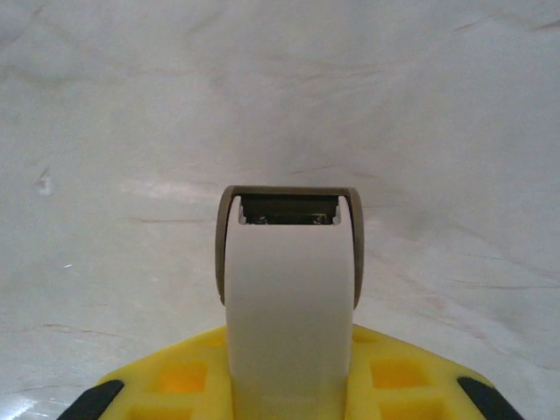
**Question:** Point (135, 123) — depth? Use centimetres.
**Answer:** 10.7 centimetres

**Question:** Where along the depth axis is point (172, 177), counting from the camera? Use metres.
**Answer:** 0.114 metres

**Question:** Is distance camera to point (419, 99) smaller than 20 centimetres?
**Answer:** Yep

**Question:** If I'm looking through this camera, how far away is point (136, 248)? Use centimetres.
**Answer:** 12.9 centimetres

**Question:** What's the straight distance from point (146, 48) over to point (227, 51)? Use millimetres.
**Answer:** 23 millimetres

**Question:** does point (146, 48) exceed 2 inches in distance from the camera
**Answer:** Yep

